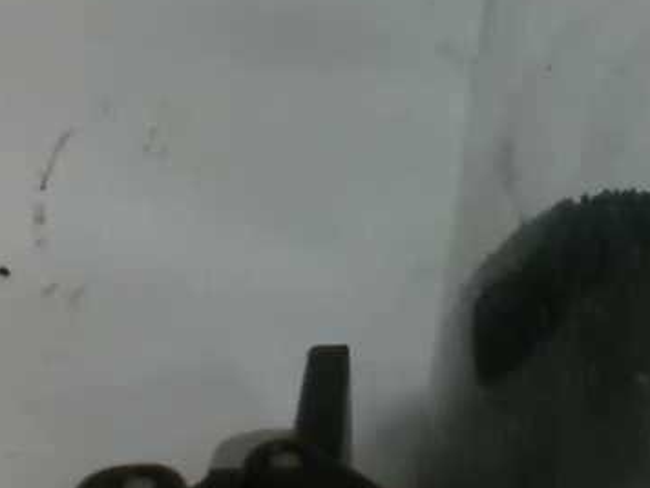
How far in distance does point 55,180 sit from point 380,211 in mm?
83

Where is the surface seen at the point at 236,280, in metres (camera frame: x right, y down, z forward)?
(-0.021, 0.009, 0.269)

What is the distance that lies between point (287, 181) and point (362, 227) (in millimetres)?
25

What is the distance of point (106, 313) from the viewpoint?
26.2 centimetres

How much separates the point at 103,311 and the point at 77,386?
0.067 feet

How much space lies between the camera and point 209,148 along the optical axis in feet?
0.975

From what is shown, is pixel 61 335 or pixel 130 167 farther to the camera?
pixel 130 167

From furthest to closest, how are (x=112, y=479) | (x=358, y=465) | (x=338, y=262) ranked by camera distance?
1. (x=338, y=262)
2. (x=358, y=465)
3. (x=112, y=479)

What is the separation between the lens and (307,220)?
0.282 meters

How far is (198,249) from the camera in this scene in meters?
0.275

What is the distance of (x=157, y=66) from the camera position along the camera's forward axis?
0.317 m

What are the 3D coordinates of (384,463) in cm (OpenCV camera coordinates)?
(1.3, 4.7, 23.9)

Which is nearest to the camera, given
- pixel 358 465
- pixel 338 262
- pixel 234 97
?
pixel 358 465

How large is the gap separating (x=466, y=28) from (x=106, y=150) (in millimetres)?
114

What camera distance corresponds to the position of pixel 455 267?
0.273m

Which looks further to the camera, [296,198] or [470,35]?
[470,35]

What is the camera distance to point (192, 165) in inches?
11.54

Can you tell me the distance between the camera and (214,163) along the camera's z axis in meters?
0.294

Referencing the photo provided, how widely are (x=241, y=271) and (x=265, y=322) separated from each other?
0.053 ft

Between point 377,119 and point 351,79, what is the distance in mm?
18

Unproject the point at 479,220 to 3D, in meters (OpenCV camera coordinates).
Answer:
(0.040, -0.006, 0.283)

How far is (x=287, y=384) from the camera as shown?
25.0cm
